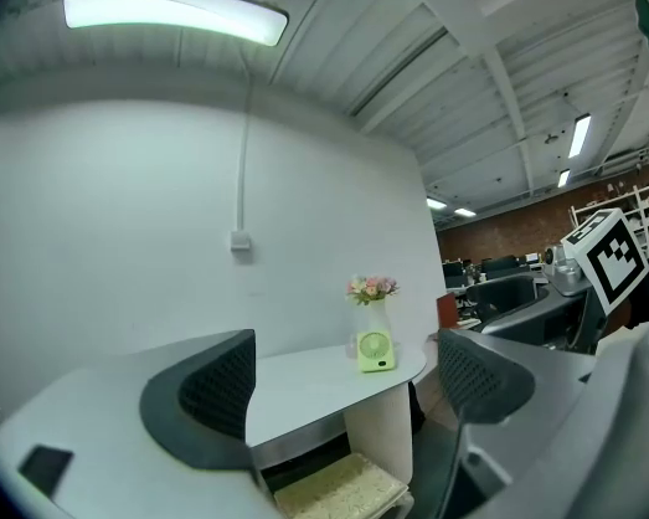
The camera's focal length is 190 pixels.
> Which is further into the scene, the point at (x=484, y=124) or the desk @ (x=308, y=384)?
the point at (x=484, y=124)
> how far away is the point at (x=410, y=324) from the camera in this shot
4.8 feet
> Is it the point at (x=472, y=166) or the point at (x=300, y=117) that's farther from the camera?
the point at (x=472, y=166)
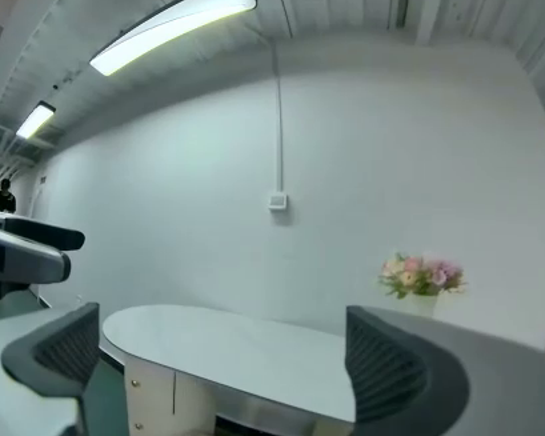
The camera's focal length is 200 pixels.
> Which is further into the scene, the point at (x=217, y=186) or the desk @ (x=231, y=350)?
the point at (x=217, y=186)
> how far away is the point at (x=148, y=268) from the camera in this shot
3.8 feet
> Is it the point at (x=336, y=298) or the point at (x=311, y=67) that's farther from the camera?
the point at (x=311, y=67)
